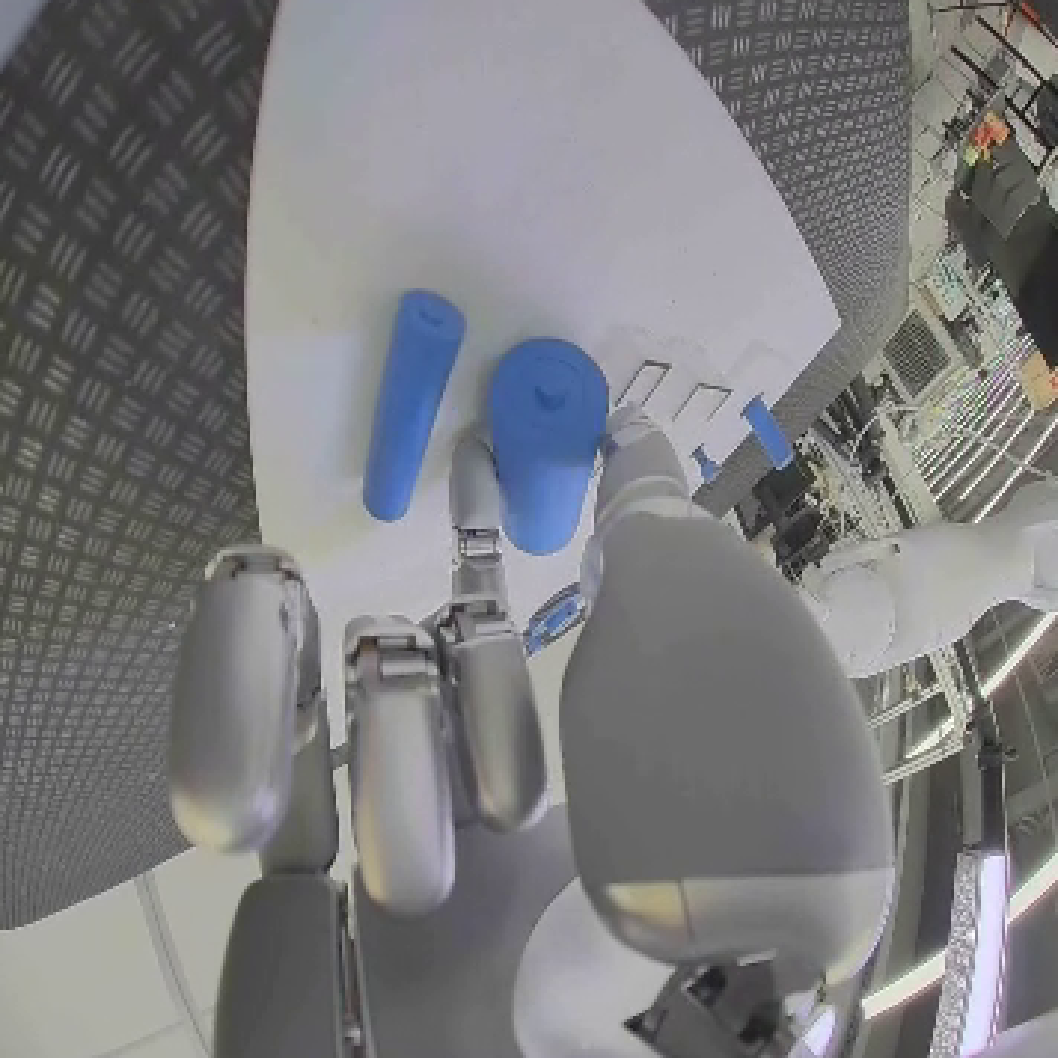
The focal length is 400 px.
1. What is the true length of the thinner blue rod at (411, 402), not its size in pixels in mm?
49
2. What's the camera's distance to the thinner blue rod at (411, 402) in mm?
79
